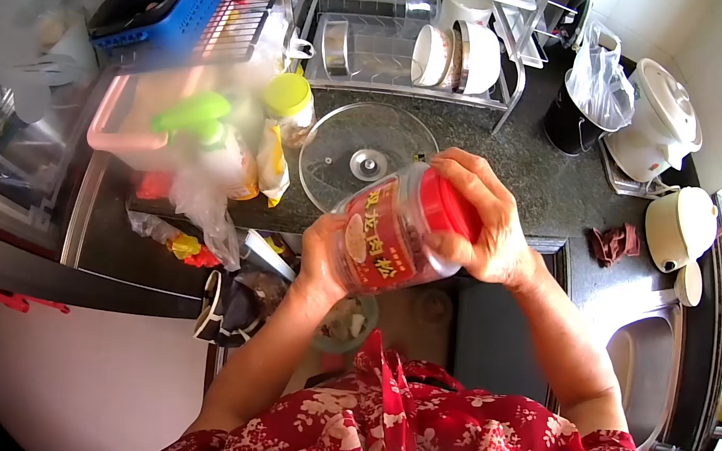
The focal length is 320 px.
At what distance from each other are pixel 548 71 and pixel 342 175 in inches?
22.28

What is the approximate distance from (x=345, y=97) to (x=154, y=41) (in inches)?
14.66

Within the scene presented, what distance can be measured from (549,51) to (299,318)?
2.588 feet

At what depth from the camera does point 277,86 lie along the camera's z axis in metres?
0.425

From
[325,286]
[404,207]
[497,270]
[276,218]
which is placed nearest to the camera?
[497,270]

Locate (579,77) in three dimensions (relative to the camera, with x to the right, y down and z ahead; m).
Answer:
(0.415, -0.262, 0.439)

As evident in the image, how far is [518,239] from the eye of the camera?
25.3 cm

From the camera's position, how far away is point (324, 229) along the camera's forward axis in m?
0.345

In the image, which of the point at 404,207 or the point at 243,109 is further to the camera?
the point at 243,109

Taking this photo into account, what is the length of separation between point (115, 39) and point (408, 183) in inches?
18.00

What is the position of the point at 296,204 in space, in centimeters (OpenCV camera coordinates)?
(-10.7, -3.4, 52.0)

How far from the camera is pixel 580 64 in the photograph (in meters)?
0.424

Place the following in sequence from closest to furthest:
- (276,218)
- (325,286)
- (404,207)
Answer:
(404,207)
(325,286)
(276,218)

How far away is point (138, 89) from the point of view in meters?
0.426

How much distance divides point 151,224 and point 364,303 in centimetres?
67.7

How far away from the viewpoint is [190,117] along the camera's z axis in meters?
0.326

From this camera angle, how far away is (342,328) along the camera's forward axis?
3.339ft

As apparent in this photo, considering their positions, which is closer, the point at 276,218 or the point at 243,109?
the point at 243,109

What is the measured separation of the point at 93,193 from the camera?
41.9cm

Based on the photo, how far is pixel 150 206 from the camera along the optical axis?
0.508 m

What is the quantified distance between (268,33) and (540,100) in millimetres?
603

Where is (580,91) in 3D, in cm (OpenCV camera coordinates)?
(42.1, -24.0, 45.3)
